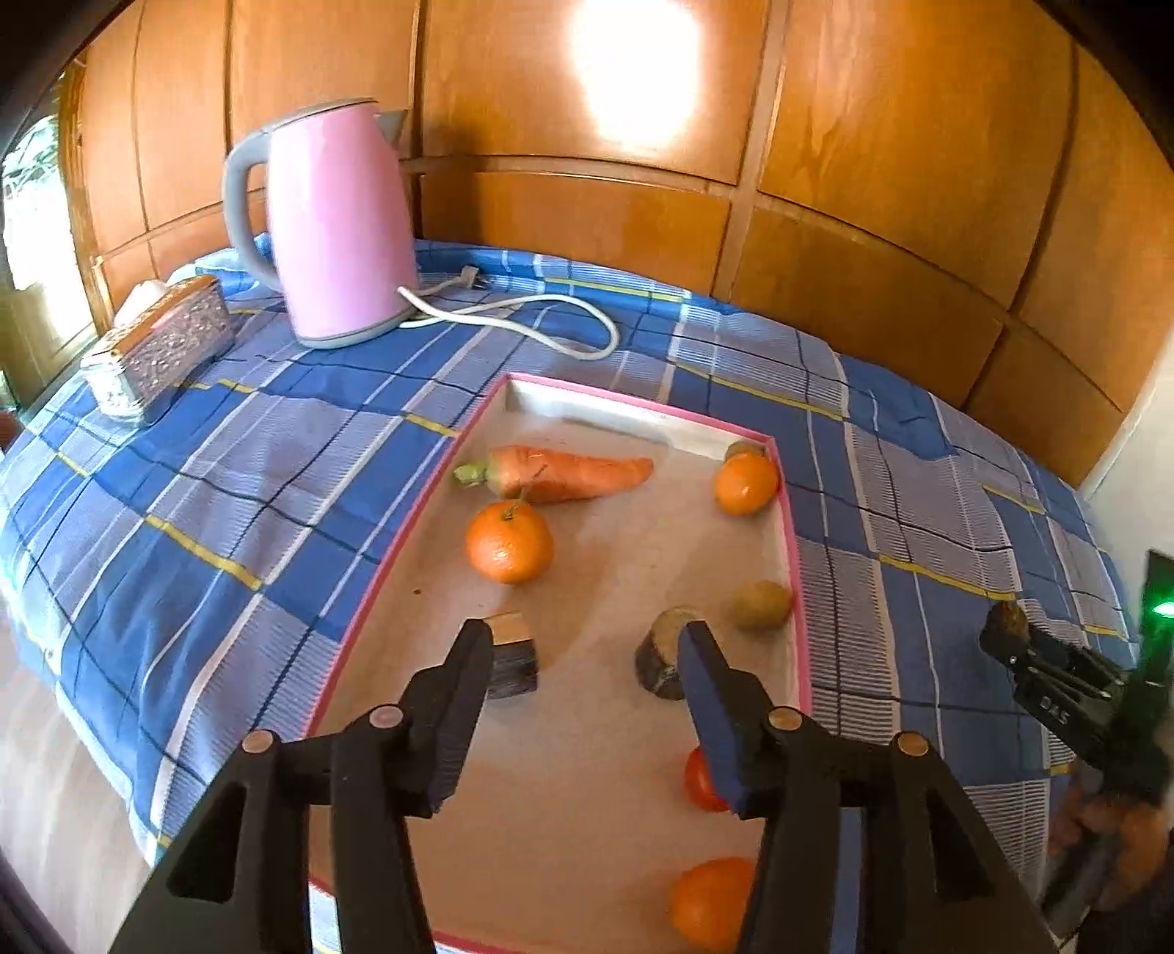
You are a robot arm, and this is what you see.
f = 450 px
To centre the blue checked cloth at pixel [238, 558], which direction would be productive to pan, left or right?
Left.
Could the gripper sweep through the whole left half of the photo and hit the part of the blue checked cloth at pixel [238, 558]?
Yes.
